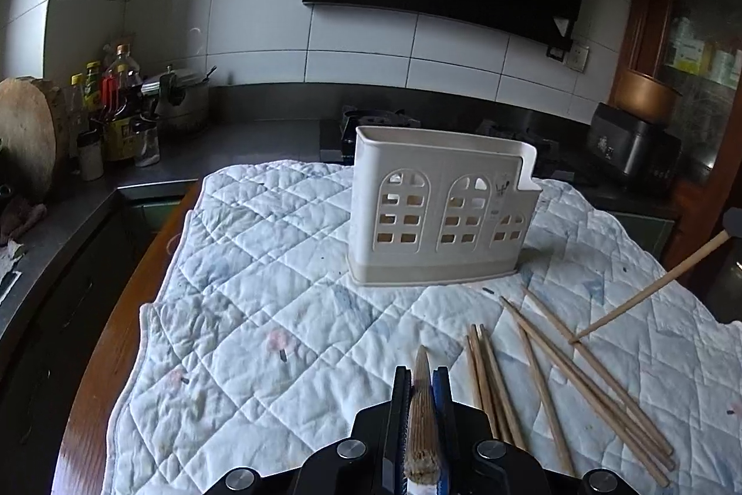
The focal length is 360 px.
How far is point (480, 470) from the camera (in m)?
0.076
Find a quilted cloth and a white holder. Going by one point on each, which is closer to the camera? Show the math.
Quilted cloth: pixel (255, 330), depth ≈ 28.2 cm
White holder: pixel (441, 212), depth ≈ 32.5 cm
Depths: 28.2 < 32.5
Closer to the camera: quilted cloth
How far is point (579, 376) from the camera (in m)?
0.292
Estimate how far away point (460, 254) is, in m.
0.364
